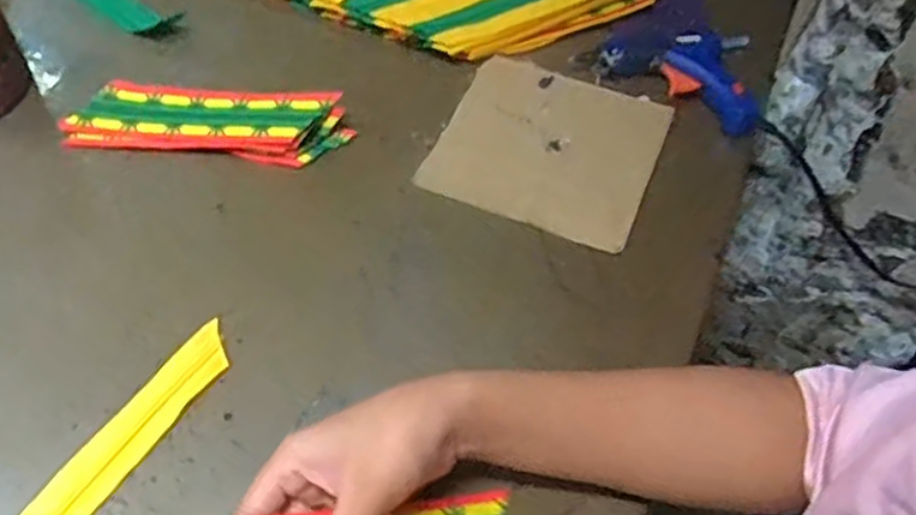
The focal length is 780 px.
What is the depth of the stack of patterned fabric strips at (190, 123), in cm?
57.0
